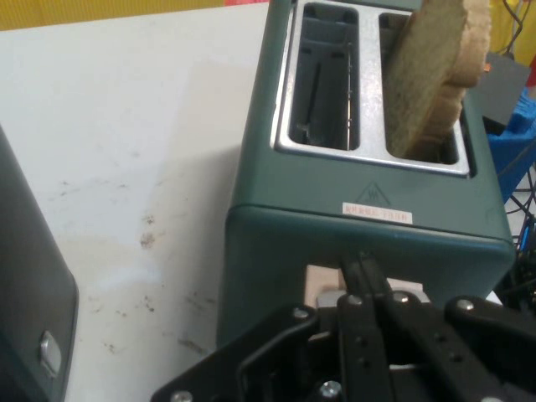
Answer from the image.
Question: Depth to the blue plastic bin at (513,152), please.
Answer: The z-distance from the camera to the blue plastic bin at (513,152) is 93.3 centimetres.

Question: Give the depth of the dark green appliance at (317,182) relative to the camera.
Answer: The range from the camera to the dark green appliance at (317,182) is 23.1 centimetres.

